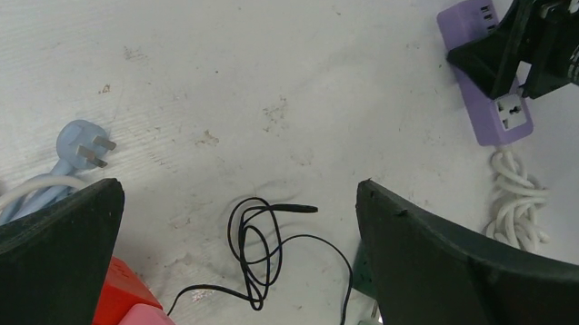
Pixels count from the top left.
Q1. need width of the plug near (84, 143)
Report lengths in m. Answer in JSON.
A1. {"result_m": 0.036}

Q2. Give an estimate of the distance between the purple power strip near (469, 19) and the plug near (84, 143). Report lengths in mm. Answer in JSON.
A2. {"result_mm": 398}

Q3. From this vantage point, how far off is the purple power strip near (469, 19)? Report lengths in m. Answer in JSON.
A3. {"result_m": 0.413}

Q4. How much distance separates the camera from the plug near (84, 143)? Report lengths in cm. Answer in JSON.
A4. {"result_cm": 29.8}

